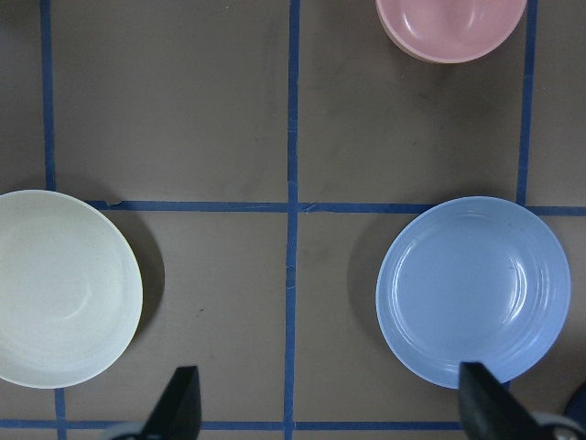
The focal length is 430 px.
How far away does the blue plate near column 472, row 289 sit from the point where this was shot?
45.3 centimeters
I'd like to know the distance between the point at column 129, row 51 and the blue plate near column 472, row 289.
42.9 centimeters
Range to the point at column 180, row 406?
12.1 centimeters
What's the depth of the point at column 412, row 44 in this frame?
41.3 centimeters
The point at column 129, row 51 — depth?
42.4 centimeters
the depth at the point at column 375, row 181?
44.2 centimeters
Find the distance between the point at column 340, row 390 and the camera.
46.4 centimeters
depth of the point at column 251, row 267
44.8 centimeters
